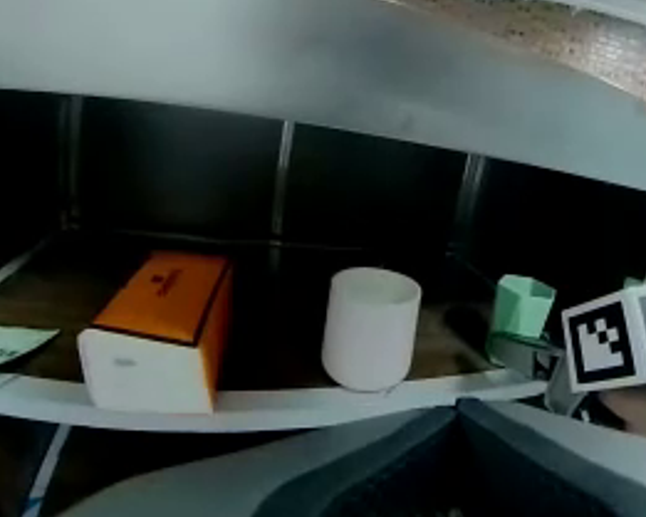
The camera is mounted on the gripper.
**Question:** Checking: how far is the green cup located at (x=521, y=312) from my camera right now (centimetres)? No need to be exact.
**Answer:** 34

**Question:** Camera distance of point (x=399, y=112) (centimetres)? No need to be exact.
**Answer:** 20

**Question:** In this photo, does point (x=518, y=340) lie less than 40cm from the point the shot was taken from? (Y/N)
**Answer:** Y

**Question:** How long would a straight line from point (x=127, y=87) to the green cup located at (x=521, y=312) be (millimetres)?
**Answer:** 363

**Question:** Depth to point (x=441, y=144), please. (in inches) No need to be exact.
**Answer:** 8

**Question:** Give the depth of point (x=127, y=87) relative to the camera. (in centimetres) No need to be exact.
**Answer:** 19

